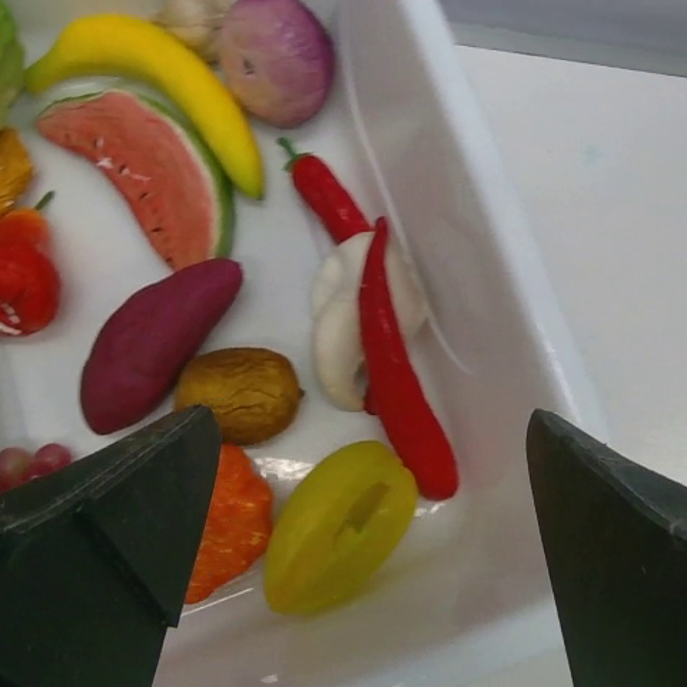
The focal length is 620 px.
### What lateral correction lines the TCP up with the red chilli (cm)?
For the red chilli: 0.8 cm right.

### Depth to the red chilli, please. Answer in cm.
32.2 cm.

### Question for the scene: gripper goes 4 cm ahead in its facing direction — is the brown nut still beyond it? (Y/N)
Y.

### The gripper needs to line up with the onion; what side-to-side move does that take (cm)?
My estimate is 6.3 cm left.

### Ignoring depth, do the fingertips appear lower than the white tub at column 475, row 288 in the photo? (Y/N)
Y.

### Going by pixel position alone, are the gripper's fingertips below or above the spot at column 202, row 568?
The gripper's fingertips appear above the spot at column 202, row 568 in the camera image.

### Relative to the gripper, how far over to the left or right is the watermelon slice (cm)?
Just about 13.8 cm left.

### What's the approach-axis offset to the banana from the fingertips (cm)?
Roughly 28.2 cm.

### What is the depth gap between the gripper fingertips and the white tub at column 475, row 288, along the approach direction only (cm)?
12.0 cm forward.

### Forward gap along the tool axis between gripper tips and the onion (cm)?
Estimated 26.7 cm.

